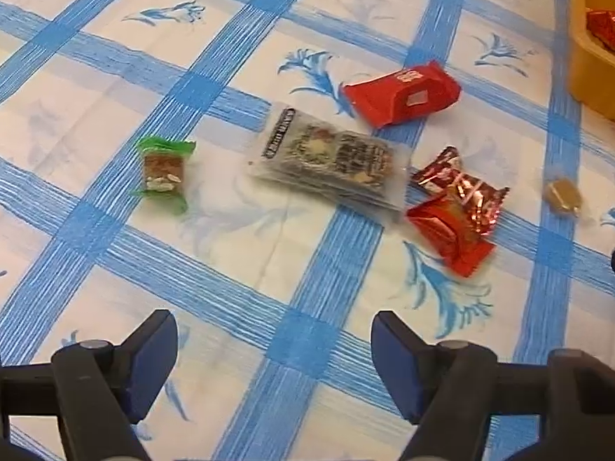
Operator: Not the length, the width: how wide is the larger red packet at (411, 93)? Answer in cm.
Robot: 3.1
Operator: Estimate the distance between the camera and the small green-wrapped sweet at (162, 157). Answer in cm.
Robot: 26.7
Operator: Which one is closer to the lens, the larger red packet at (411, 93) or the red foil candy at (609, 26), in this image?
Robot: larger red packet
